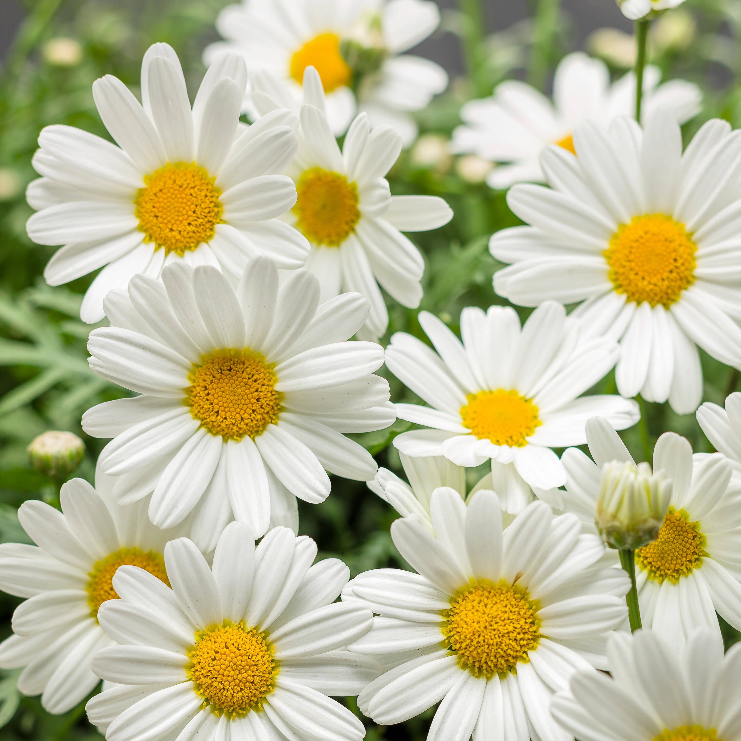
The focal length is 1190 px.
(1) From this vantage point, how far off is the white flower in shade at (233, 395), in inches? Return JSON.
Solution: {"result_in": 6.6}
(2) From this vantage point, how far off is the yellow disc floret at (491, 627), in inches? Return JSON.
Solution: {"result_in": 6.2}
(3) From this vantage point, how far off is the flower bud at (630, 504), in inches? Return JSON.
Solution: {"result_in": 5.8}
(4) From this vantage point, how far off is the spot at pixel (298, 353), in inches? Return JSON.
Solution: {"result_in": 6.6}
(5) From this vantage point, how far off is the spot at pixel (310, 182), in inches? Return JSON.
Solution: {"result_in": 7.3}
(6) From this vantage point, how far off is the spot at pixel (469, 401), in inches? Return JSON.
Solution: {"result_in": 7.1}
